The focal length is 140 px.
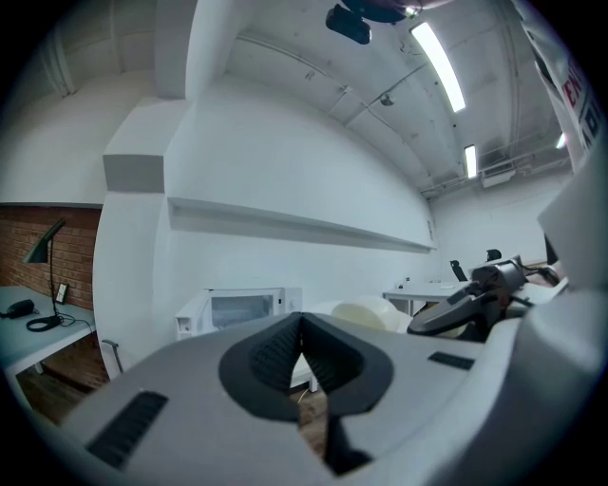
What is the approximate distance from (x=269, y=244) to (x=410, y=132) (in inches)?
113.99

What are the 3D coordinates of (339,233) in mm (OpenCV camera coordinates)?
(361, -91, 1429)

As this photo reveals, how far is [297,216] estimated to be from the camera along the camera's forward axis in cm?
103.8

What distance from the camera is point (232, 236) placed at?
90.4 cm

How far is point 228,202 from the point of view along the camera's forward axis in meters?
0.777

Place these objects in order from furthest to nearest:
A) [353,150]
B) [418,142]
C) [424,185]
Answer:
[424,185], [418,142], [353,150]

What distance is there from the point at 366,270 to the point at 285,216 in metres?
1.131

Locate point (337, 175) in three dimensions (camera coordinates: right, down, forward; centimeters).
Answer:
(34.2, -69.1, 135.8)

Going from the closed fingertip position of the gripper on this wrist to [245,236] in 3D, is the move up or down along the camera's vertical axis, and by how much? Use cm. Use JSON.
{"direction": "up", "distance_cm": 9.6}

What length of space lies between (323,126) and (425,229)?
3288 mm

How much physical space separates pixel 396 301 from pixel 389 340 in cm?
243.4

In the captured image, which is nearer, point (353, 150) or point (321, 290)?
point (321, 290)

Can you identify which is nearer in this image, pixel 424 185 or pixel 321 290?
pixel 321 290

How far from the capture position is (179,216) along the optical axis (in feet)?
2.418

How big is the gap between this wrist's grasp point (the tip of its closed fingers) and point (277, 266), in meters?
0.960

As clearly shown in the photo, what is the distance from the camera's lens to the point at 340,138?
156.6cm

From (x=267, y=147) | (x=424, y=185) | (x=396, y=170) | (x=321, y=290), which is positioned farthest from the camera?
(x=424, y=185)

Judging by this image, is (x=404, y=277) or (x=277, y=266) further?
(x=404, y=277)

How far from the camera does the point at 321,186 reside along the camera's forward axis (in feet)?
3.922

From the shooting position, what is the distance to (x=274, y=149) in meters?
1.008

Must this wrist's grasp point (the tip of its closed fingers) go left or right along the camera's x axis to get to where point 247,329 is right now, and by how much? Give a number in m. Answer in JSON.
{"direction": "left", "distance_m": 0.042}

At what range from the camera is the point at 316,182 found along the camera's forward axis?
1.175 m

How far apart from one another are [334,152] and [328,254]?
3.720 ft

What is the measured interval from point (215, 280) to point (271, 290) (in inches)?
17.16

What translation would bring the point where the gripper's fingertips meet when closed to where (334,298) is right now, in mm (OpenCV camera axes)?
(279, 466, 1160)

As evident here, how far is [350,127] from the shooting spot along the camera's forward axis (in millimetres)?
1800

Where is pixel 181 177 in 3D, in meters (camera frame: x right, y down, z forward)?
(-0.710, -0.385, 0.642)
